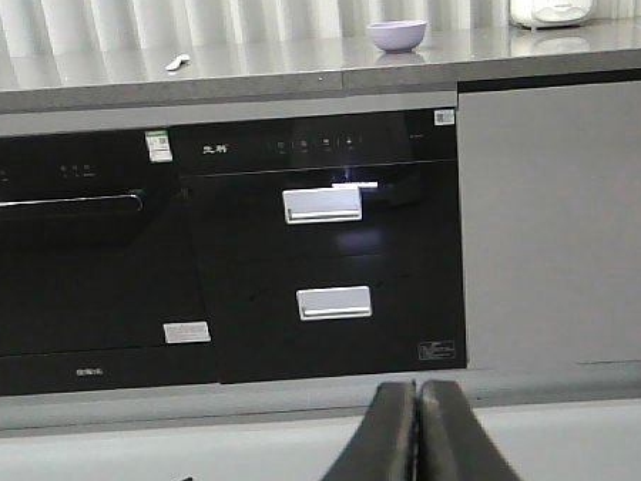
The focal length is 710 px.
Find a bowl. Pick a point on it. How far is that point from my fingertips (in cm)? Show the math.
Where the fingertips would meet: pixel (419, 432), depth ≈ 12.0 cm
Bowl: pixel (393, 36), depth ≈ 149.8 cm
Ahead = object depth − fingertip depth = 149.8 − 12.0 = 137.8 cm
Right of the fingertips ≈ -5.4 cm
Down from the fingertips ≈ -49.6 cm
Straight-line distance = √(ahead² + right² + down²) = √(137.8² + (-5.4)² + (-49.6)²) = 146.6 cm
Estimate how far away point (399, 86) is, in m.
1.388
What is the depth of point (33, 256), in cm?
152.6
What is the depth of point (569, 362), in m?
1.659
